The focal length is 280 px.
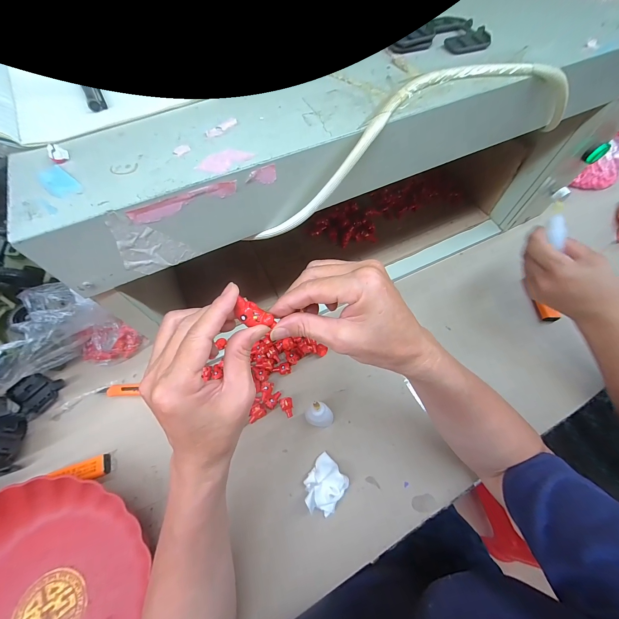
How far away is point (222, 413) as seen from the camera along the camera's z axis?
0.186 m

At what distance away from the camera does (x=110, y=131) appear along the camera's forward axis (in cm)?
20.6

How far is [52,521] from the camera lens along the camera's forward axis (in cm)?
32.3

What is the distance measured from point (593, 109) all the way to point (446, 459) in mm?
450

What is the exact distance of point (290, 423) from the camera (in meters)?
0.369

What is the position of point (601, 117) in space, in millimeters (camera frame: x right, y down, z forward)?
(362, -238, 346)

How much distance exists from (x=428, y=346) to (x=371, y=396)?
0.625ft

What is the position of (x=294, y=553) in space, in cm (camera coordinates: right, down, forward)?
(-1.6, 27.0, 30.9)

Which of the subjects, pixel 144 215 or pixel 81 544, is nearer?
pixel 144 215

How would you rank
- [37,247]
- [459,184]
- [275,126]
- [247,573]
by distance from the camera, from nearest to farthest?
[37,247], [275,126], [247,573], [459,184]

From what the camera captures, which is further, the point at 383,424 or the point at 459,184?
the point at 459,184

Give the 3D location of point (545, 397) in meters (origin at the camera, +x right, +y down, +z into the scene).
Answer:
(0.325, 0.120, 0.384)

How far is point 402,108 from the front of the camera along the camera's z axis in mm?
213

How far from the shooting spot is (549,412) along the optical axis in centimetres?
37.3

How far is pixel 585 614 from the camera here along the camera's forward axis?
0.181 metres

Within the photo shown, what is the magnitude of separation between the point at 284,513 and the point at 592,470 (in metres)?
0.573

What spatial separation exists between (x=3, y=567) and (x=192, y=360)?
384mm

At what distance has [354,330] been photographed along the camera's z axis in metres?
0.192

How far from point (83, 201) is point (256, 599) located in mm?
395

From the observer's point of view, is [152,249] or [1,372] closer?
[152,249]

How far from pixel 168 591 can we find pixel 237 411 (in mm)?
151

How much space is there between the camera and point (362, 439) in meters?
0.360

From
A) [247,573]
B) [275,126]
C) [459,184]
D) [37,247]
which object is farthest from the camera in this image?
[459,184]
